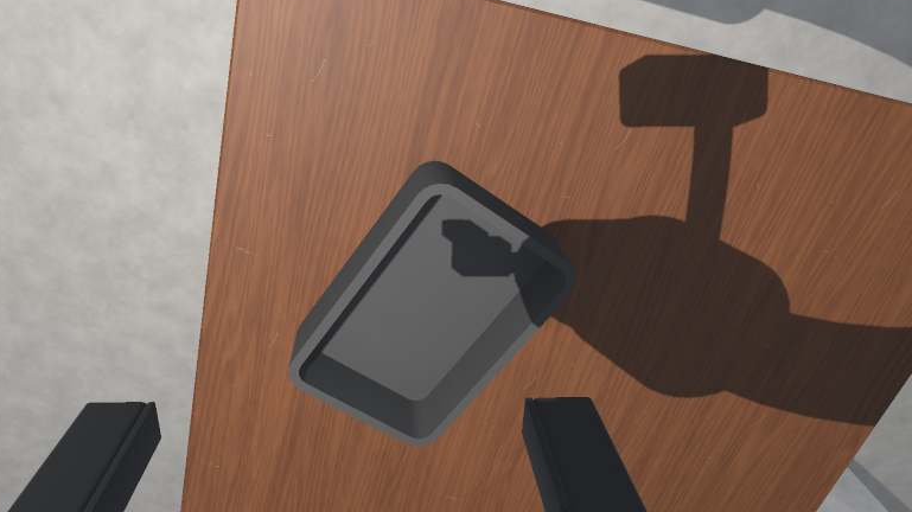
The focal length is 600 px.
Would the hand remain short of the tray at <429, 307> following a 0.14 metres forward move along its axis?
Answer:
yes
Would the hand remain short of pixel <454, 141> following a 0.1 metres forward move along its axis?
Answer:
yes
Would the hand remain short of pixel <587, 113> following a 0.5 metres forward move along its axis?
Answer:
no
